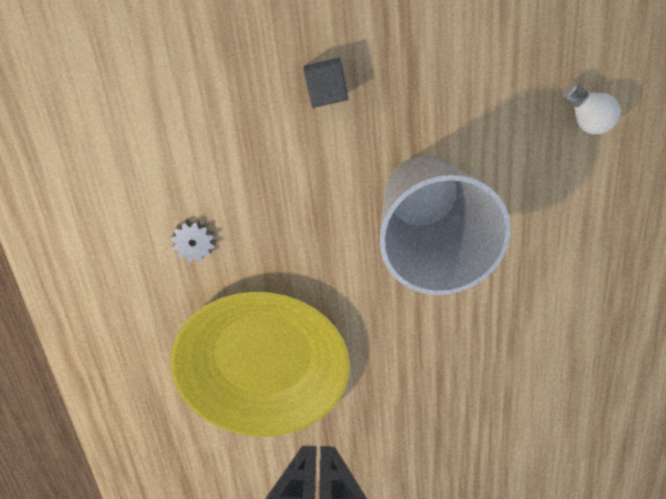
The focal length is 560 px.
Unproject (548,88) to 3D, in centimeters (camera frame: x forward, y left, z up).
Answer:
(37.6, -14.5, 10.8)

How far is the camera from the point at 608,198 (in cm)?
41.1

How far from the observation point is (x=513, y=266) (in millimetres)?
434

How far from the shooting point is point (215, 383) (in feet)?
1.522

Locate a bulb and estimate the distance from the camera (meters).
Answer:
[592, 109], 0.360 meters

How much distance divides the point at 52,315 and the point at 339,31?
0.307m

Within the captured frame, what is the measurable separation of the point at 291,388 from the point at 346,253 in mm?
132

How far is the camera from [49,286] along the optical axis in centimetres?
42.9

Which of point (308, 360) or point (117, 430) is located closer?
point (308, 360)

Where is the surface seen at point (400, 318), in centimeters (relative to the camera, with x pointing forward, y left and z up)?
(45.2, -5.4, -5.6)

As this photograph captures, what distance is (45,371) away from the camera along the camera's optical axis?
4.637ft

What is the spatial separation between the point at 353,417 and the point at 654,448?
286 mm

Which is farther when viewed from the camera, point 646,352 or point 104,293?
point 646,352

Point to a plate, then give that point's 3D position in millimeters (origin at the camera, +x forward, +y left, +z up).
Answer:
(259, 364), at (462, 61, -95)

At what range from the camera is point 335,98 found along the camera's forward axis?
0.351m

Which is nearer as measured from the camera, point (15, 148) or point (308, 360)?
point (15, 148)

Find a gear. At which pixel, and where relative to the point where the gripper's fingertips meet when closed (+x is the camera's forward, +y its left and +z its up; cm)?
(196,234), offset (26.1, 9.5, 6.4)

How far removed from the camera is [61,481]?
1578 mm

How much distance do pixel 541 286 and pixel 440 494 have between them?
23.7 centimetres

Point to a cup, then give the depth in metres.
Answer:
(440, 227), 0.404 metres

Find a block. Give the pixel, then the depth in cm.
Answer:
(326, 82), 34.7 cm

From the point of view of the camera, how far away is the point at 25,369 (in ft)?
4.622
